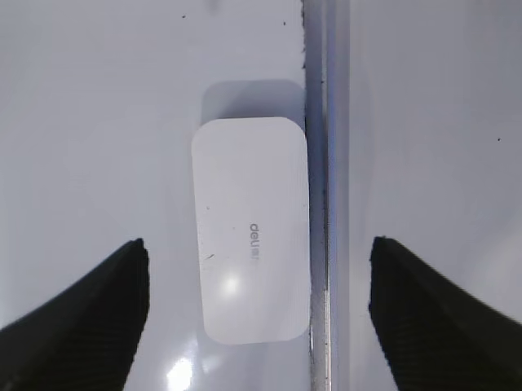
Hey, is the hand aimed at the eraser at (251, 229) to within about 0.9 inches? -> no
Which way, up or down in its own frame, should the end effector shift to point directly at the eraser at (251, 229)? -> down
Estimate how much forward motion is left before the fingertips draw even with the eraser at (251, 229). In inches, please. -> 4.2 inches
